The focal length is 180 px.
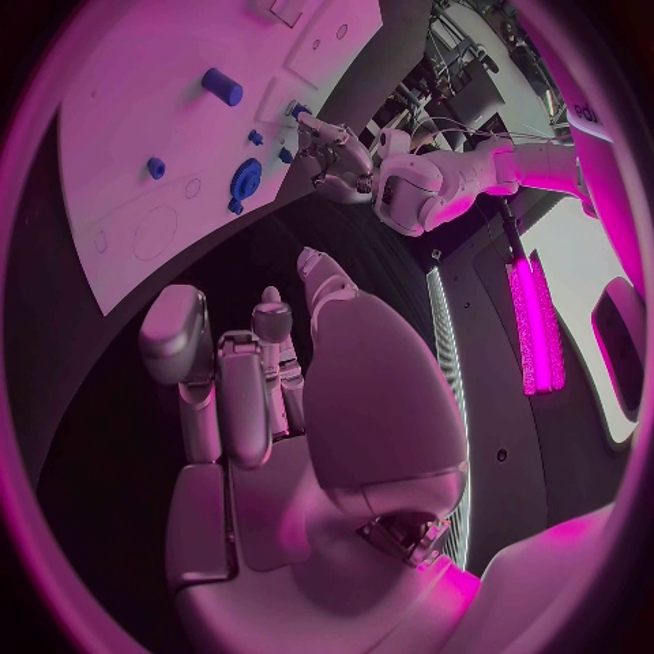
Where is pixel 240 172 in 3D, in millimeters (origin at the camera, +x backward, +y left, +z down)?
(-219, 120, -183)

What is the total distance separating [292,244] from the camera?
914mm

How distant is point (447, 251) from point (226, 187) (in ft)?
10.522

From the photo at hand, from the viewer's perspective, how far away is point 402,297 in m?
1.708

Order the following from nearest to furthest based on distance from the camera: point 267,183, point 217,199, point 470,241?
1. point 217,199
2. point 267,183
3. point 470,241

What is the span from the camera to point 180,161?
121 mm

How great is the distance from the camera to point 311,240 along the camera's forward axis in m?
1.049

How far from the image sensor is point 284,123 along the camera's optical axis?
21.2cm

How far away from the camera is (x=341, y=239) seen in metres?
1.301

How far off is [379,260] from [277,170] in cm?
148.3

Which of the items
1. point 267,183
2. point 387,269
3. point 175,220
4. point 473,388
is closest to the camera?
point 175,220

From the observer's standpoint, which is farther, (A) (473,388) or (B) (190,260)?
(A) (473,388)

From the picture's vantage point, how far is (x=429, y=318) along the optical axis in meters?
2.144

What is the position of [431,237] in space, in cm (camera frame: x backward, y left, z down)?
(-247.3, -172.0, -112.5)

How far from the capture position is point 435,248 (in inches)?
99.38

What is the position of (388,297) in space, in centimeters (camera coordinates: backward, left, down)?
(-149.6, -56.9, -19.8)

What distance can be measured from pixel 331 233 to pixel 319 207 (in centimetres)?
20.7

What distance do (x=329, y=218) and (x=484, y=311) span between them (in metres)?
1.723

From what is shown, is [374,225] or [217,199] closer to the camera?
[217,199]

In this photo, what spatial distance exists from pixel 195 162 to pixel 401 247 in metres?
2.652

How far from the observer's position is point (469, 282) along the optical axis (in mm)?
1826

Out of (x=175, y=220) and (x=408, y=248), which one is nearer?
(x=175, y=220)

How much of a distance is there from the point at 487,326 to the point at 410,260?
1361 mm
